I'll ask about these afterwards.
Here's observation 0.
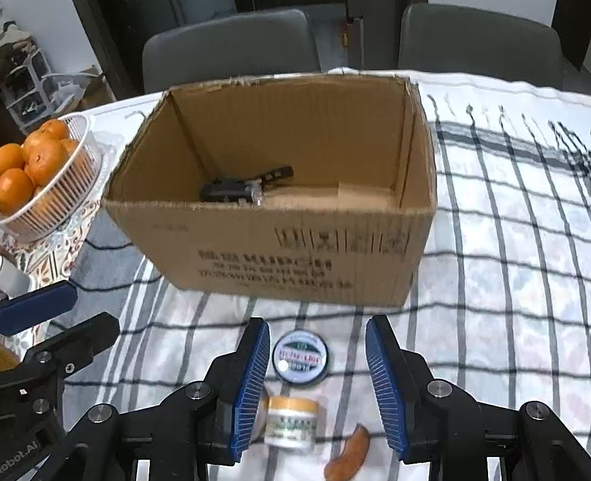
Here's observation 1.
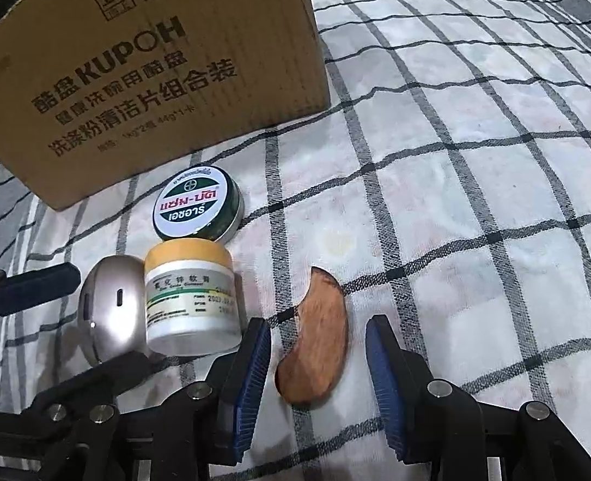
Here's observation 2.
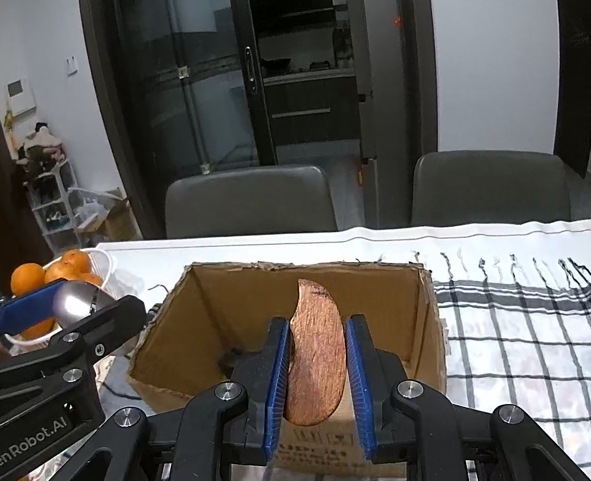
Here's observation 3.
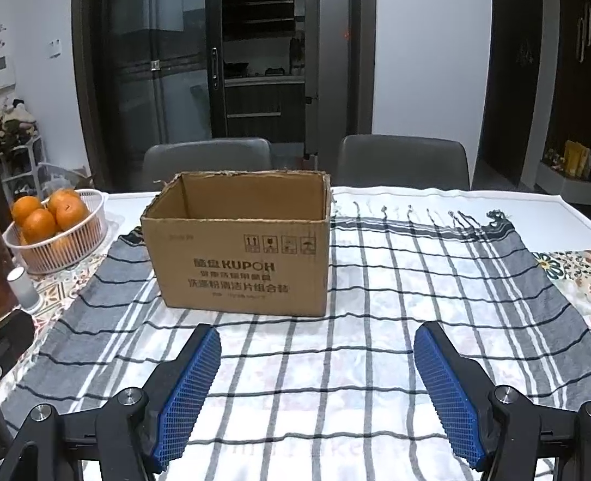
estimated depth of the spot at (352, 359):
0.377 m.
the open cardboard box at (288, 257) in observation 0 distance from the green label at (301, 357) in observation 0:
0.092 m.
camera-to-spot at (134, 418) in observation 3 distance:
0.070 m.
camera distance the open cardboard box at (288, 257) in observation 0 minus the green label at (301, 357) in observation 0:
-0.035 m.
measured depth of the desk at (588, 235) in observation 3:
0.589 m.
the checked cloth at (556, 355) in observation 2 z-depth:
0.302 m.
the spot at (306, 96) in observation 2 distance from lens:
3.057 m.
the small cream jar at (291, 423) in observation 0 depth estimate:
0.218 m.
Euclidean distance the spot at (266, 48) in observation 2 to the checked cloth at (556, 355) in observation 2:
3.618 m.
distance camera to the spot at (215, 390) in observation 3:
0.344 m.
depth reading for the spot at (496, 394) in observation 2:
0.292 m.
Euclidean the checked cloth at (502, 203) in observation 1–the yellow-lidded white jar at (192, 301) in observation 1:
0.146 m.
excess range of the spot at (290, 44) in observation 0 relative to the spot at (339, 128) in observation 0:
0.232 m.
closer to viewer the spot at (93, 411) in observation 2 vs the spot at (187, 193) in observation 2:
The spot at (93, 411) in observation 2.
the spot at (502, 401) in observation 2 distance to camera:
0.282 m.
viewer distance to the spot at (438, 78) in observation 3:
1.361 m.
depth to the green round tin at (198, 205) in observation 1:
0.162 m.
